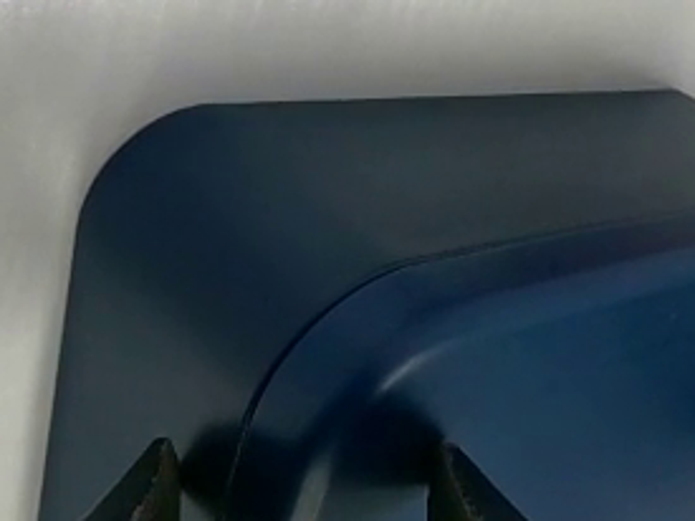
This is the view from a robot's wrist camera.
1. How far off is the surface at (587, 231) from whoever took this picture (inches)? Number only.
6.5
2. How far off is the surface at (390, 494) from whoever took this picture (inches)? Number only.
5.5
3. How far off is the surface at (516, 367) from whoever took this picture (inches)? Number only.
5.7
4. How far off is the surface at (655, 18) from whoever took this picture (inches)? Number only.
8.6
